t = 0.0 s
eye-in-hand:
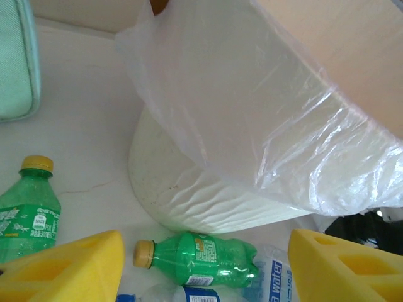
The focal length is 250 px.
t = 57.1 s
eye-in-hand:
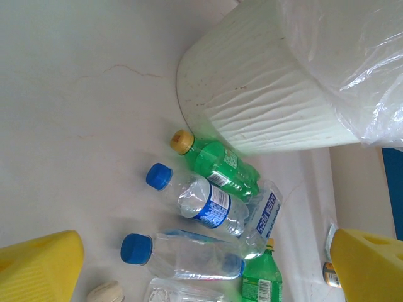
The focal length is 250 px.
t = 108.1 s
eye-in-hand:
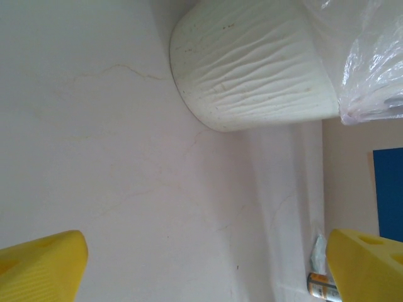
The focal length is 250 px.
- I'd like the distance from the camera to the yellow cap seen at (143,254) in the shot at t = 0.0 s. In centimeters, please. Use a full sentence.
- By my estimate, the yellow cap seen at (143,254) in the shot at t = 0.0 s is 28 centimeters from the camera.
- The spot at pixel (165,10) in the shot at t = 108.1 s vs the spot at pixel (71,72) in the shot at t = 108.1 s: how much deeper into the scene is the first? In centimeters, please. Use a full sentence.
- Behind the spot at pixel (71,72) in the shot at t = 108.1 s, at a greater camera distance, sits the spot at pixel (165,10) in the shot at t = 108.1 s, by 11 centimeters.
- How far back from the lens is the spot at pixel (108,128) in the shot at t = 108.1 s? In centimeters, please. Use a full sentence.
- By my estimate, the spot at pixel (108,128) in the shot at t = 108.1 s is 29 centimeters from the camera.
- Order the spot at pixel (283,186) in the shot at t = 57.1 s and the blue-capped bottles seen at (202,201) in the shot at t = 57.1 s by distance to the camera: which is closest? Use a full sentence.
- Between the spot at pixel (283,186) in the shot at t = 57.1 s and the blue-capped bottles seen at (202,201) in the shot at t = 57.1 s, the lens is nearest to the blue-capped bottles seen at (202,201) in the shot at t = 57.1 s.
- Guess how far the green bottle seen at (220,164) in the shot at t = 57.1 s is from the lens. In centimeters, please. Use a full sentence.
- From where the picture was taken, the green bottle seen at (220,164) in the shot at t = 57.1 s is about 34 centimeters away.
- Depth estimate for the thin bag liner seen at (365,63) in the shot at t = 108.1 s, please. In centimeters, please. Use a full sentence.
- The thin bag liner seen at (365,63) in the shot at t = 108.1 s sits 19 centimeters from the camera.
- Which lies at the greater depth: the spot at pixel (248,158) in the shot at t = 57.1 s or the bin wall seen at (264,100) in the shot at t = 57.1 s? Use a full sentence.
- Measured from the camera, the farther of the spot at pixel (248,158) in the shot at t = 57.1 s and the bin wall seen at (264,100) in the shot at t = 57.1 s is the spot at pixel (248,158) in the shot at t = 57.1 s.
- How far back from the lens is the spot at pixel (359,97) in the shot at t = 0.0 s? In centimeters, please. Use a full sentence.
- Looking through the camera, the spot at pixel (359,97) in the shot at t = 0.0 s is about 29 centimeters away.
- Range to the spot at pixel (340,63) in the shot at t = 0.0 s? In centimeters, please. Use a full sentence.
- The distance between the lens and the spot at pixel (340,63) in the shot at t = 0.0 s is 31 centimeters.
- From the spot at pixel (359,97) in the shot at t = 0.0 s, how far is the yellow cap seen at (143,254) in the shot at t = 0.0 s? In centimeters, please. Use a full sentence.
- From the spot at pixel (359,97) in the shot at t = 0.0 s to the yellow cap seen at (143,254) in the shot at t = 0.0 s it is 31 centimeters.
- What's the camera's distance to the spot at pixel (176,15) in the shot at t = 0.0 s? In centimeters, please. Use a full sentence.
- The distance from the camera to the spot at pixel (176,15) in the shot at t = 0.0 s comes out to 15 centimeters.
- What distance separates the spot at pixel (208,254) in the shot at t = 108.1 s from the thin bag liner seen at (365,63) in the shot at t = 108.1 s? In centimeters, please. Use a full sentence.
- Taking depth into account, the spot at pixel (208,254) in the shot at t = 108.1 s and the thin bag liner seen at (365,63) in the shot at t = 108.1 s are 32 centimeters apart.
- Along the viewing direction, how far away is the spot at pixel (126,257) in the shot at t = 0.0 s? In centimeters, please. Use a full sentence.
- The image puts the spot at pixel (126,257) in the shot at t = 0.0 s at a depth of 31 centimeters.
